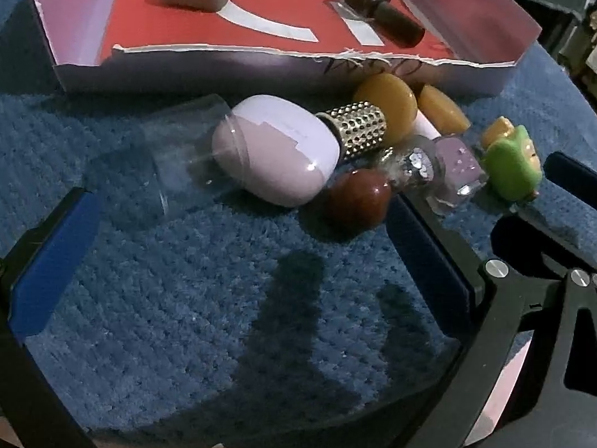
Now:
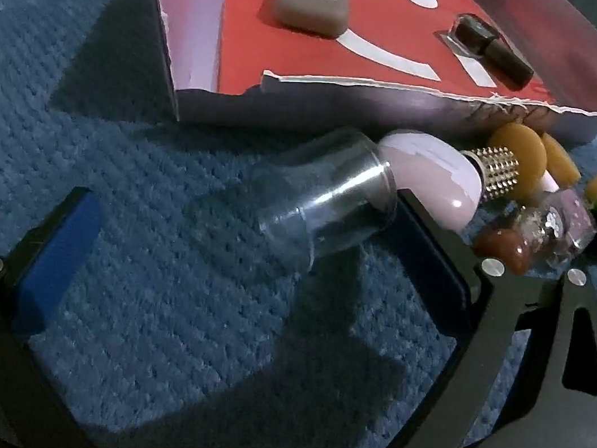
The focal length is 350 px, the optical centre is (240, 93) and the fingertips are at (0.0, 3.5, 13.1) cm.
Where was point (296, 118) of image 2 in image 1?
[166, 82]
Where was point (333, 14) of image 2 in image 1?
out of view
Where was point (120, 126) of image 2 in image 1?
[22, 99]
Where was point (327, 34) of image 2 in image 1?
[208, 8]
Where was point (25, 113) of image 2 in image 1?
out of view
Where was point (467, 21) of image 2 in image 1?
out of view
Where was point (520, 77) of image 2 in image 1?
[410, 35]
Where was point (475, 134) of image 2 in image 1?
[339, 88]
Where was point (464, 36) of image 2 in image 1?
[354, 1]
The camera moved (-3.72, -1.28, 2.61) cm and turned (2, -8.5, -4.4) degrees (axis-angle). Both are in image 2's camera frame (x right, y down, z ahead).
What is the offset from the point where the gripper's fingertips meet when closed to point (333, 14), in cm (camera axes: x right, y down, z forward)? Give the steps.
Match in image 1: out of view, so can't triangulate
Depth ≈ 20.8 cm
Right of the camera ≈ 5.8 cm
Down from the camera ≈ -4.9 cm
From the fingertips = (right, down, depth) − fingertips = (5.8, -4.9, 20.8) − (0.0, 3.5, 13.1) = (5.8, -8.4, 7.7) cm
If I closed now, would that point be between the fingertips? no
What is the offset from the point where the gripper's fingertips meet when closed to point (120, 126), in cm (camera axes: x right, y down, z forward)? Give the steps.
Match in image 1: (22, 99)
Lens distortion: too large to triangulate
Depth ≈ 14.5 cm
Right of the camera ≈ -5.2 cm
Down from the camera ≈ 1.5 cm
From the fingertips = (right, down, depth) − fingertips = (-5.2, 1.5, 14.5) − (0.0, 3.5, 13.1) = (-5.2, -2.0, 1.4) cm
If I closed now, would that point be between the fingertips? no
